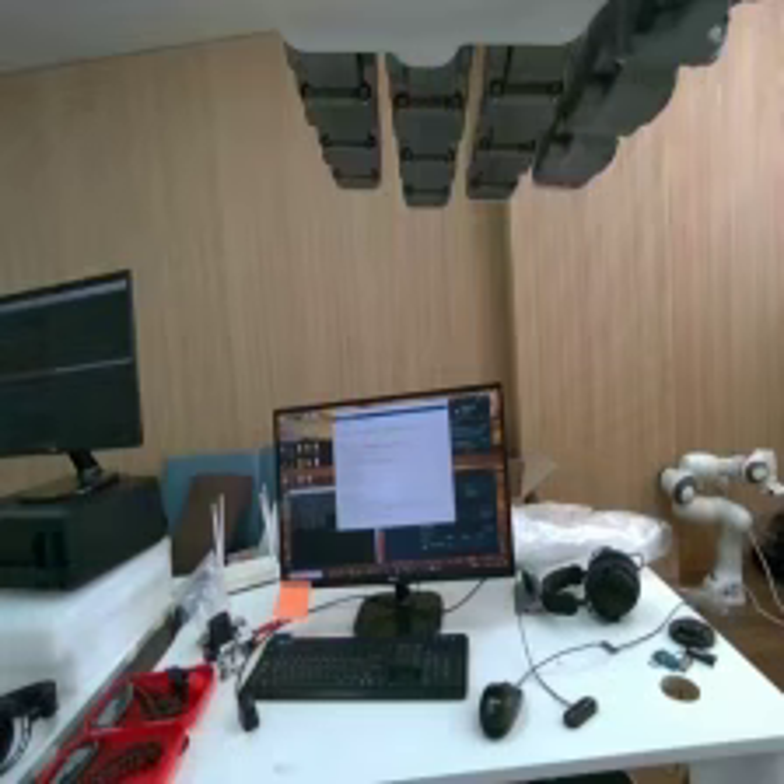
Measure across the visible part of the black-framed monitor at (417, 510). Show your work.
Physical span ≈ 52.6 cm
Edge pixels: (281, 519), (509, 505)
Apparent span = √((509 − 281)² + (519 − 505)²) = 228 px
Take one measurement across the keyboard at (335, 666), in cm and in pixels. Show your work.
Physical span ≈ 42.9 cm
Edge pixels: (257, 666), (467, 666)
Apparent span = 467 − 257 = 210 px
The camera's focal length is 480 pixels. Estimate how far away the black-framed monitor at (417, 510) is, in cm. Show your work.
Depth = focal length × physical span ÷ apparent span = 480 × 52.6 ÷ 228 = 110.7 cm
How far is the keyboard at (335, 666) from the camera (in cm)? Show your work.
Depth = focal length × physical span ÷ apparent span = 480 × 42.9 ÷ 210 = 98.1 cm
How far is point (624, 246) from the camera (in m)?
2.603
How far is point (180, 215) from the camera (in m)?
2.806
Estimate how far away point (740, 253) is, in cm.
263.2
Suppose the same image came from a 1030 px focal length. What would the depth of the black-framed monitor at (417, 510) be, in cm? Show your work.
Depth = focal length × physical span ÷ apparent span = 1030 × 52.6 ÷ 228 = 237.6 cm
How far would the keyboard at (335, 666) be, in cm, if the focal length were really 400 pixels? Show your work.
Depth = focal length × physical span ÷ apparent span = 400 × 42.9 ÷ 210 = 81.7 cm
